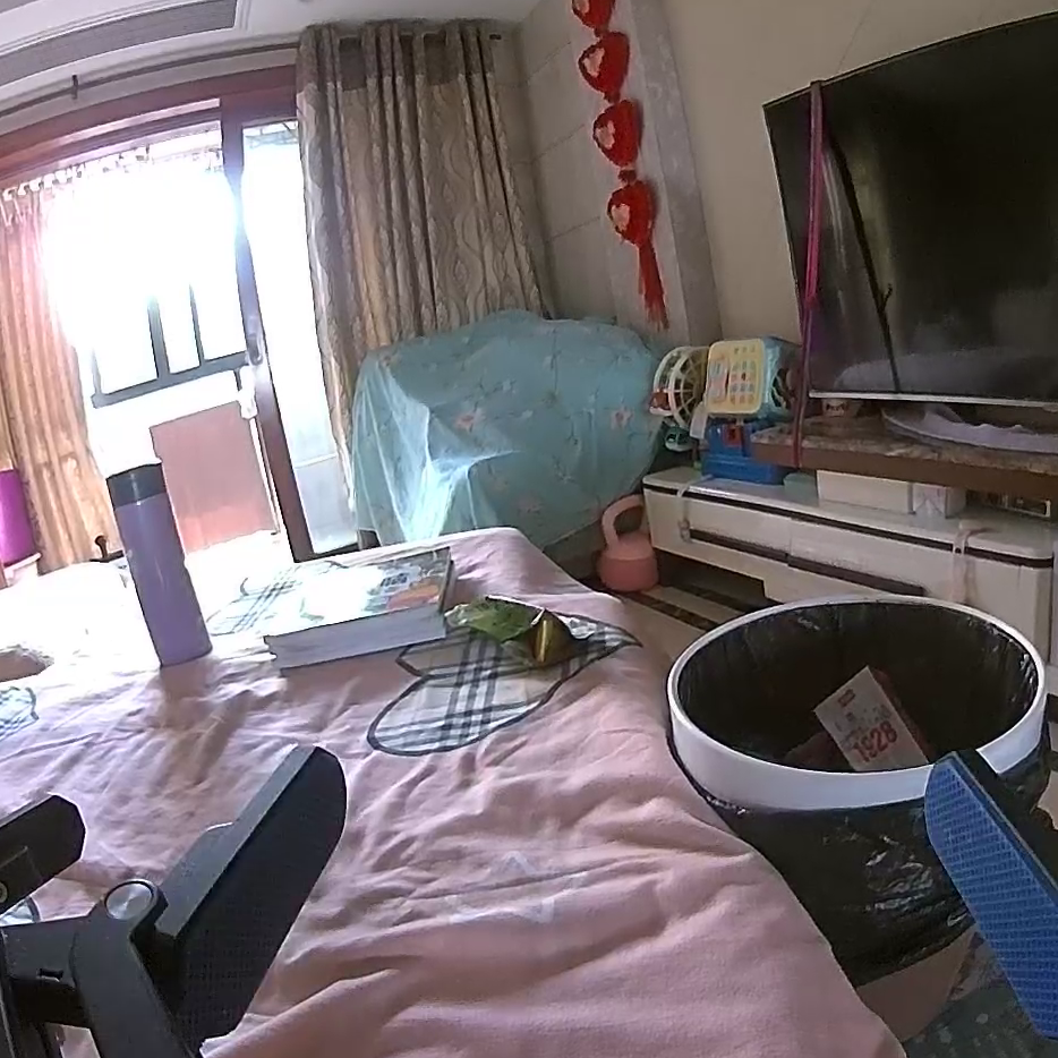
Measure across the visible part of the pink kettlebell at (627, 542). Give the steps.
True size ≈ 25.4 cm
Opposite edges: (627, 497), (627, 590)
Apparent size = 590 - 497 = 93 px
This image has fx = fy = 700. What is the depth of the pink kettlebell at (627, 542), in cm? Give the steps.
Distance from the camera = focal length × true size / apparent size = 700 × 25.4 / 93 = 191.2 cm
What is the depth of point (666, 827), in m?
0.291
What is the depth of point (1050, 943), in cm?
6.5
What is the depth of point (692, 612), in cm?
174.7
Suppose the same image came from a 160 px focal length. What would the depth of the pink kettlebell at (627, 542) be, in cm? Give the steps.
Distance from the camera = focal length × true size / apparent size = 160 × 25.4 / 93 = 43.7 cm
